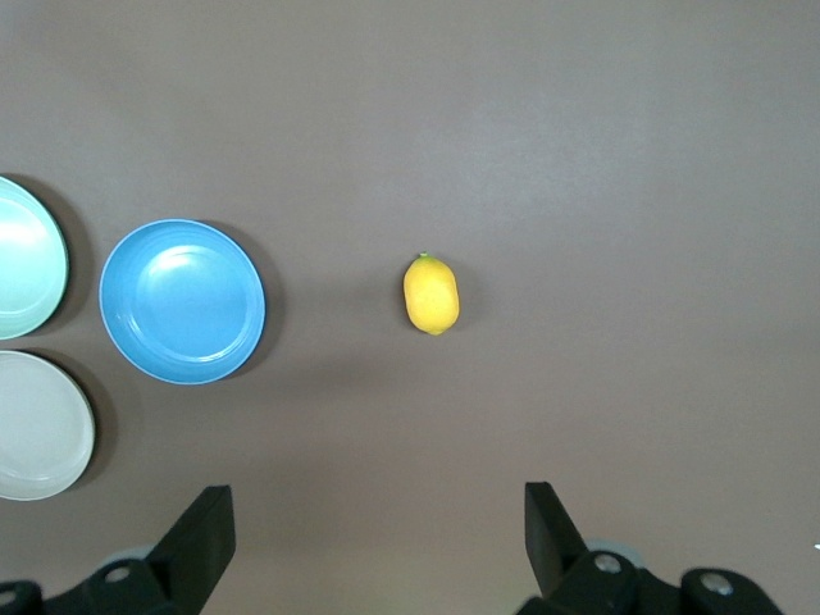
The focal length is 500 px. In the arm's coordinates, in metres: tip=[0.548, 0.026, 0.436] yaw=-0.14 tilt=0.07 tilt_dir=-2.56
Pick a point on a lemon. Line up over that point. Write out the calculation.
Lemon: at (432, 292)
Spot straight below the gripper: (419, 307)
Error right in the picture ≈ 0.015 m
Error up in the picture ≈ 0.016 m
Picture right, in the arm's axes = (cos(yaw), sin(yaw)) = (cos(-0.14), sin(-0.14)) = (0.990, -0.140)
Picture up, in the arm's axes = (-sin(yaw), cos(yaw)) = (0.140, 0.990)
Move = error right × picture right + error up × picture up = 0.015 × (0.990, -0.140) + 0.016 × (0.140, 0.990) = (0.017, 0.014) m
Target = tip + move = (0.548, 0.026) + (0.017, 0.014) = (0.565, 0.040) m
Length of the move = √(0.017² + 0.014²) = 0.022 m
Lined up before the move (within 0.02 m)? 0.022 ≥ 0.02, so no
